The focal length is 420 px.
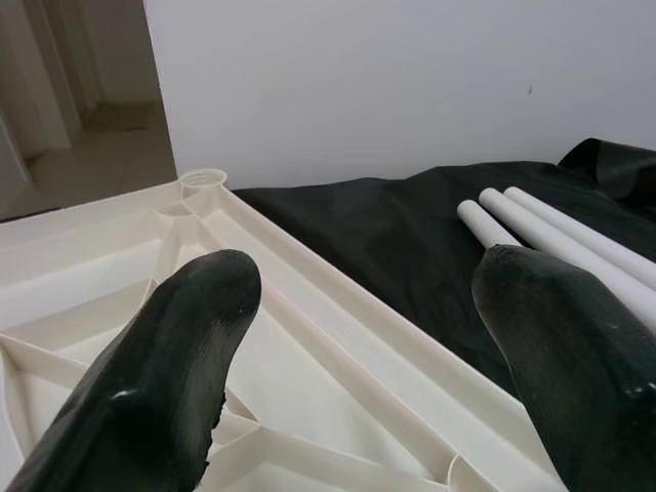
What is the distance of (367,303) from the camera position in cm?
30.1

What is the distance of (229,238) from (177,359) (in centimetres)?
32.3

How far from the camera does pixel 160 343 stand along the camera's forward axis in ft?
0.206

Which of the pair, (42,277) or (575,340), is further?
(42,277)

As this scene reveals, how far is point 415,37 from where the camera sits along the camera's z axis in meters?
0.545

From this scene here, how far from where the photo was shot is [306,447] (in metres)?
0.195

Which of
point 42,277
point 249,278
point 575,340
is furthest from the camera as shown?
point 42,277

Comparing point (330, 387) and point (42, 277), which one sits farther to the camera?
point (42, 277)

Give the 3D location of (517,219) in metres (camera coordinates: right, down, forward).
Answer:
(0.191, -0.027, 0.436)

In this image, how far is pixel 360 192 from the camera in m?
0.513

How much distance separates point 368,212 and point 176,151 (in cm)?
26.0

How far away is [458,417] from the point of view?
0.225 m

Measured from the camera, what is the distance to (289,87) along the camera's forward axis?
0.528m

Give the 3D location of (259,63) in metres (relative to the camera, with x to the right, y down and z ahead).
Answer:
(-0.092, -0.222, 0.504)

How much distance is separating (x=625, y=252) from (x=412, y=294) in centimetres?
19.7

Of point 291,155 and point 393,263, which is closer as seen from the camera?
point 393,263

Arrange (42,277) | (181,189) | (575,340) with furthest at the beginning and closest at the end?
(181,189)
(42,277)
(575,340)

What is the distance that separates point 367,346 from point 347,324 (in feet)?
0.083

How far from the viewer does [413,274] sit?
36.2 cm

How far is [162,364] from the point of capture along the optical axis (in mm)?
60

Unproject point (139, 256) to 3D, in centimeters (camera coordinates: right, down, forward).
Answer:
(-16.9, 1.0, 35.7)

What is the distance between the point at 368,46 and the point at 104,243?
39.2 cm

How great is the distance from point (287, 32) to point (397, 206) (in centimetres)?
24.8
